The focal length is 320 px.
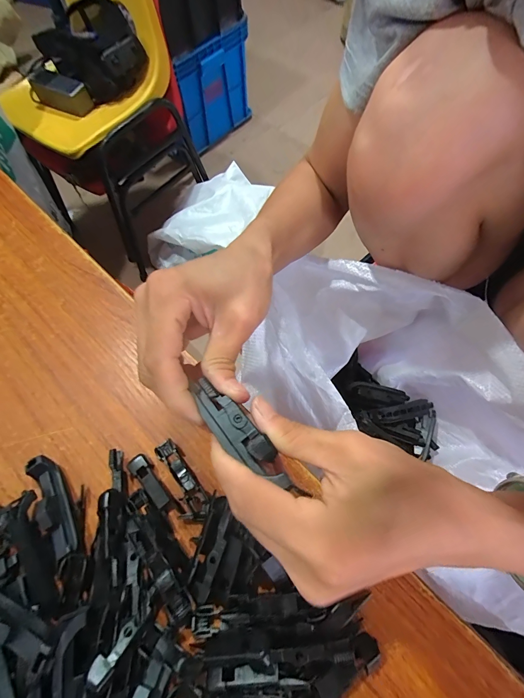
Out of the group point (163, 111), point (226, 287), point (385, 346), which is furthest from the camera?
point (163, 111)

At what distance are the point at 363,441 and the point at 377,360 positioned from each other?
1.101 feet

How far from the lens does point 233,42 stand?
1.135 metres

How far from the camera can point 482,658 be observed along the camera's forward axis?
0.624 ft

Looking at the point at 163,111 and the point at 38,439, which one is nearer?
the point at 38,439

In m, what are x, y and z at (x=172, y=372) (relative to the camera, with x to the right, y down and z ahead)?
(-0.044, 0.011, 0.157)

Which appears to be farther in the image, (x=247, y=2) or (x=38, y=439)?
(x=247, y=2)

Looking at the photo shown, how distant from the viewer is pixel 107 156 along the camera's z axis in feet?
2.345

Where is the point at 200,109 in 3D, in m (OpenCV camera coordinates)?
(-0.217, -0.852, 1.136)

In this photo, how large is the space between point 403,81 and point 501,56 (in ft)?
0.139

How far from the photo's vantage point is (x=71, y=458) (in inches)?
9.59

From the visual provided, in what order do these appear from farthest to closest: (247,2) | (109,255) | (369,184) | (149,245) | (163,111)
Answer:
1. (247,2)
2. (109,255)
3. (149,245)
4. (163,111)
5. (369,184)

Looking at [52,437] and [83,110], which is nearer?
[52,437]

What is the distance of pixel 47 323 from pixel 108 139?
1.988 ft

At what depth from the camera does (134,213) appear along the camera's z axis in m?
0.870

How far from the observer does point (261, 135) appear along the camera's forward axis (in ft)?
4.299

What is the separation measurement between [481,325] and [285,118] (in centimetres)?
148.5

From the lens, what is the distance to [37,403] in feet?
0.859

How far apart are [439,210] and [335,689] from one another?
0.939ft

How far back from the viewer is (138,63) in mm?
755

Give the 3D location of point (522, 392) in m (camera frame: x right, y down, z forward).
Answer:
(0.208, 0.035, 0.256)

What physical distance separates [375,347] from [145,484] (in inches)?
13.77

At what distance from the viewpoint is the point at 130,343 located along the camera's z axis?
281 millimetres
